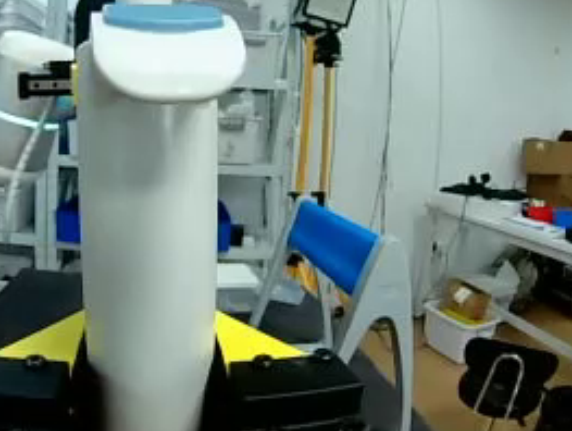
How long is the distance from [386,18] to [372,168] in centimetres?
99.3

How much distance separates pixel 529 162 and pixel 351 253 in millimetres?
3224

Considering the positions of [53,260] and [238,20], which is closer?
[53,260]

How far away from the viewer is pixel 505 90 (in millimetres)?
3210

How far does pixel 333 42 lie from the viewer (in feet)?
7.303

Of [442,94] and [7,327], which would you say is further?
[442,94]

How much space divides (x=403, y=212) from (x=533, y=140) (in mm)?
1198

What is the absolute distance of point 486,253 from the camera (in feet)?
10.788

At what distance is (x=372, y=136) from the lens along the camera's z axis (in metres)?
2.926

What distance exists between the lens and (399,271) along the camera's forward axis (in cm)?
44.9

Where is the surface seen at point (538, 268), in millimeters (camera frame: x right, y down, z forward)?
(1934, 453, 3076)

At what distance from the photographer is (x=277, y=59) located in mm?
2184

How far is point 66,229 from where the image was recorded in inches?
79.25

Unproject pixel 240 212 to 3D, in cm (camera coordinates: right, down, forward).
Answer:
(-27.4, -2.1, 275.7)

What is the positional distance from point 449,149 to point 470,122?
0.279m

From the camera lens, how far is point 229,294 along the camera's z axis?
0.913m

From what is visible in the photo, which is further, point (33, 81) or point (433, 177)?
point (433, 177)
